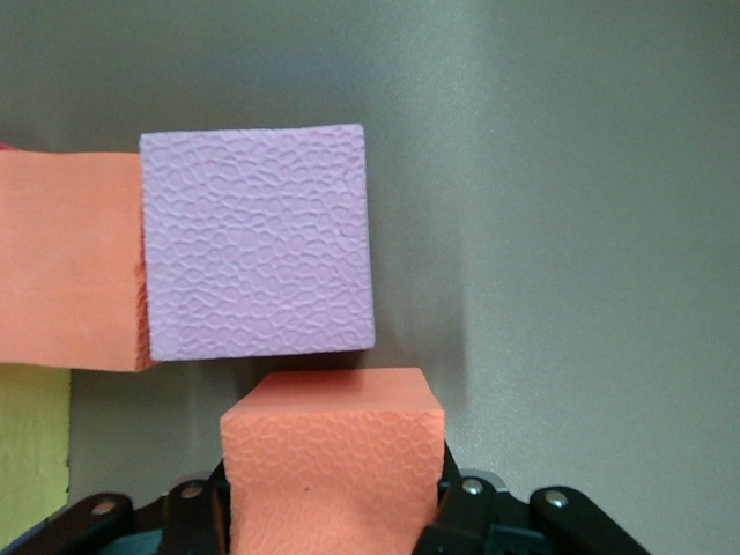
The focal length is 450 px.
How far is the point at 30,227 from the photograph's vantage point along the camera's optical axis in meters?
0.118

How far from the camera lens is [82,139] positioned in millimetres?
179

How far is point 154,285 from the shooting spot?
11.6cm

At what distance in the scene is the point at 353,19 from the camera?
17.9 centimetres

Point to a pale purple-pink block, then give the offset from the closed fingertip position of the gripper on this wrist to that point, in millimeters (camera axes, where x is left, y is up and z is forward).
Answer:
[257,242], offset (19, 69, -48)

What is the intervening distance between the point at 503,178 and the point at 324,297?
0.100 meters

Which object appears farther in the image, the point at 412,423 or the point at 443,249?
the point at 443,249

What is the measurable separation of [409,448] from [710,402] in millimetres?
142

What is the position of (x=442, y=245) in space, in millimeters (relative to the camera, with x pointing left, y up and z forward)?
(-28, 13, 178)

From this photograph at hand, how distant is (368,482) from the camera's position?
4.43 inches

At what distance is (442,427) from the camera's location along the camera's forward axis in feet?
0.371

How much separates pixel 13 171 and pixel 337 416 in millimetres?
108

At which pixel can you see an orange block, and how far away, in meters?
[333,457], 0.112 meters

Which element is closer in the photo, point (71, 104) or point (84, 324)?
point (84, 324)

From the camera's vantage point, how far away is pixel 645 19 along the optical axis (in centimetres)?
17.8

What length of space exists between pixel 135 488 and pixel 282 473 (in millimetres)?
104

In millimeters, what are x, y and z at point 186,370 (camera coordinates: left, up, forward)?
(74, -36, 178)

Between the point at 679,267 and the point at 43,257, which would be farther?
the point at 679,267

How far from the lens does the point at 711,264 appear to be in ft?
0.582
